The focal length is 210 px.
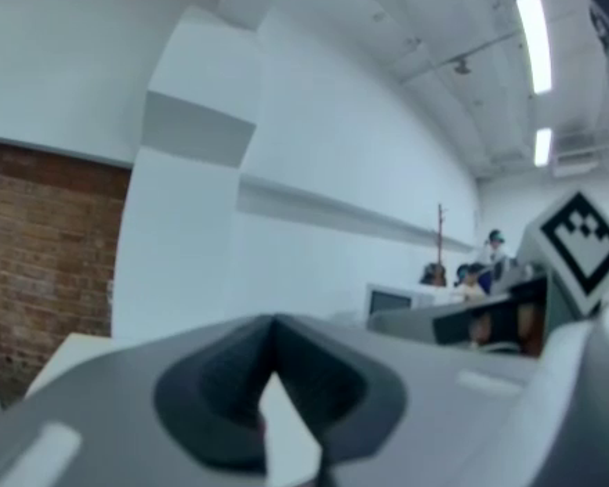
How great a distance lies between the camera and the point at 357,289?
1524mm

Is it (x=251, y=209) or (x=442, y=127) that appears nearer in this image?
(x=251, y=209)

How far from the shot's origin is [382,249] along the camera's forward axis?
1.72 m

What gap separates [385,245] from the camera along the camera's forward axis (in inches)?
68.66

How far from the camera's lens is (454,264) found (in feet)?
9.85

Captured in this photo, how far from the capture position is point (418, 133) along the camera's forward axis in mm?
2038

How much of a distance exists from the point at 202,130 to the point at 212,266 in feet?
1.65

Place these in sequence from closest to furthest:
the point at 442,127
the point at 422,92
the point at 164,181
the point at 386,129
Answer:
the point at 164,181
the point at 386,129
the point at 422,92
the point at 442,127

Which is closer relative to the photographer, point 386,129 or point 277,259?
point 277,259

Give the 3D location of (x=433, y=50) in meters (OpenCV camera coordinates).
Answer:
(1.346, -1.755, 1.362)

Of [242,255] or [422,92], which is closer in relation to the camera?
[242,255]

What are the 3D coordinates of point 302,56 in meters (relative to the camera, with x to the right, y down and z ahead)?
(0.032, -1.221, 1.044)

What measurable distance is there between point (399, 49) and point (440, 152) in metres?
1.49

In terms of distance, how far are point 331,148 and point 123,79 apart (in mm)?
1118

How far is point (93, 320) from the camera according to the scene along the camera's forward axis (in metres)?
0.59

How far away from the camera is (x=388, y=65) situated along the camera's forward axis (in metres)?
1.69

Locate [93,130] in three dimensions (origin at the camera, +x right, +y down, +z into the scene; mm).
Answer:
(-768, -392, 453)

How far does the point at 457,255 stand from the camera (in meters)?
3.11

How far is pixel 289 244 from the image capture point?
1.16m

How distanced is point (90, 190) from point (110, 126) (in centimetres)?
28.1

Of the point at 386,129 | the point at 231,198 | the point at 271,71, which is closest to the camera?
the point at 231,198

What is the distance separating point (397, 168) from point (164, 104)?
5.616 feet

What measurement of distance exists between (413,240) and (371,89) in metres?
1.49
